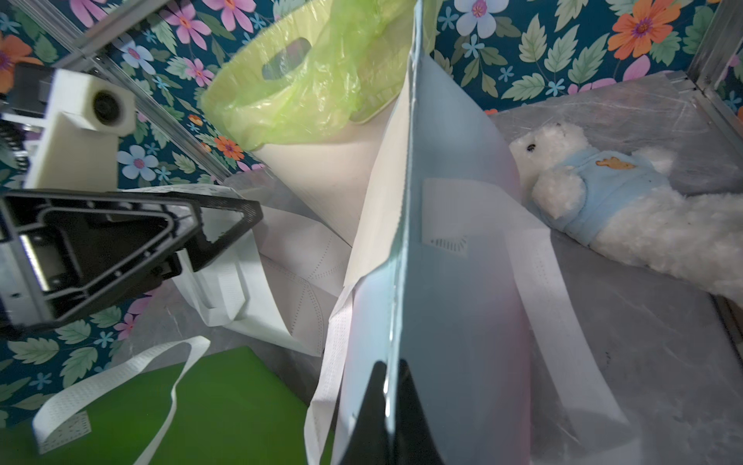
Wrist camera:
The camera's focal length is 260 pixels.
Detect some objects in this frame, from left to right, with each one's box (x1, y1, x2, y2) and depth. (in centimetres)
1. green bag: [0, 347, 306, 465]; 27.7 cm
2. white fabric bag: [135, 184, 351, 356]; 38.8 cm
3. green plastic bag: [201, 0, 443, 150]; 18.1 cm
4. white bucket: [253, 101, 394, 246]; 26.4 cm
5. white plush toy: [510, 122, 743, 305]; 26.0 cm

